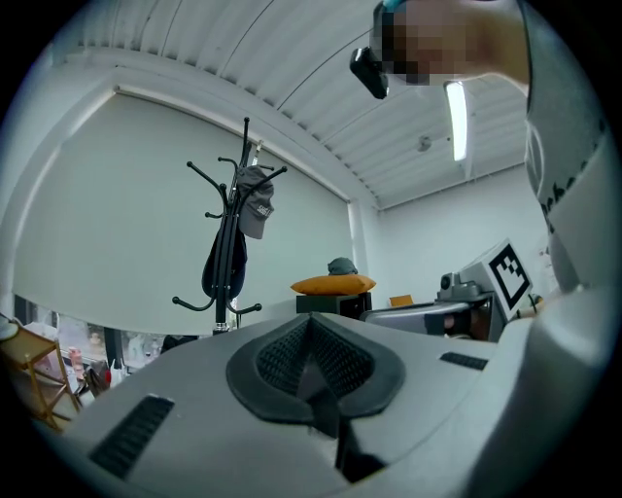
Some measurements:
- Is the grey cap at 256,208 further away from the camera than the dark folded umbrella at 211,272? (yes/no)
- Yes
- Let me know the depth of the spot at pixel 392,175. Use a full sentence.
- The spot at pixel 392,175 appears at a camera distance of 2.253 metres.
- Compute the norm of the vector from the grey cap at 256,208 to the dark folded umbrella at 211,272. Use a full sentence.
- The estimated distance from the dark folded umbrella at 211,272 to the grey cap at 256,208 is 0.264 metres.
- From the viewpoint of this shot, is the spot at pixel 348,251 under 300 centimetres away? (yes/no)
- Yes
